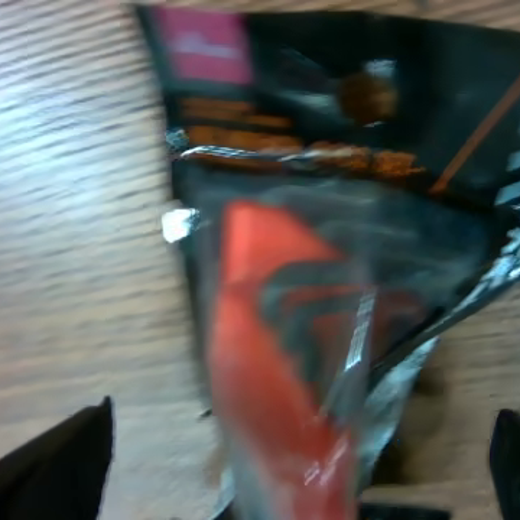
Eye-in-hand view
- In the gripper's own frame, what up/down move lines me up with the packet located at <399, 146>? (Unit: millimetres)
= up: 55
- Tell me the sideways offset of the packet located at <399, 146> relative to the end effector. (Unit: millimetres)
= right: 17
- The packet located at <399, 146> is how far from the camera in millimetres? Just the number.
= 80
